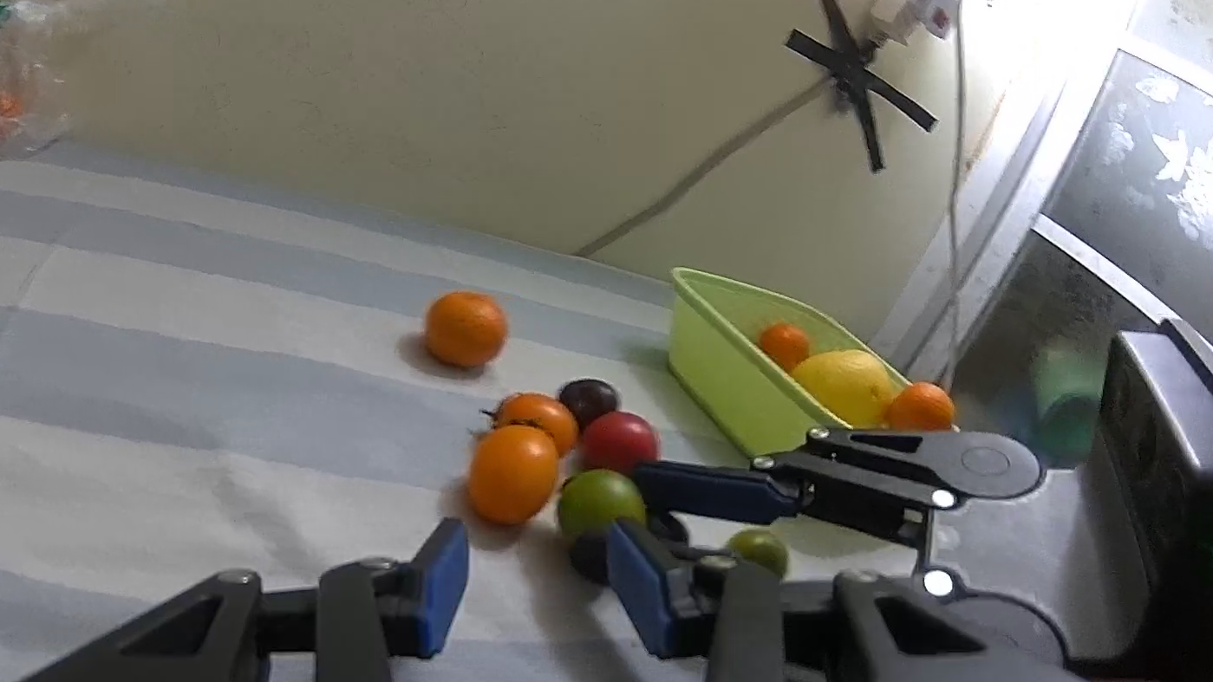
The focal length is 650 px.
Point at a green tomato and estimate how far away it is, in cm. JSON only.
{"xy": [599, 497], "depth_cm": 20.6}
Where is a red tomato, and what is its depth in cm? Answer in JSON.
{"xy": [618, 438], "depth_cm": 25.5}
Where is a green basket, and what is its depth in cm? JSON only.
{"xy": [719, 364], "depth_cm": 33.9}
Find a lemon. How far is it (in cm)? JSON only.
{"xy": [849, 384], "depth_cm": 33.4}
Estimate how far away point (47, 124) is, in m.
0.312
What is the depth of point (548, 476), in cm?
21.6
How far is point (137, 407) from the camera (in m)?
0.186
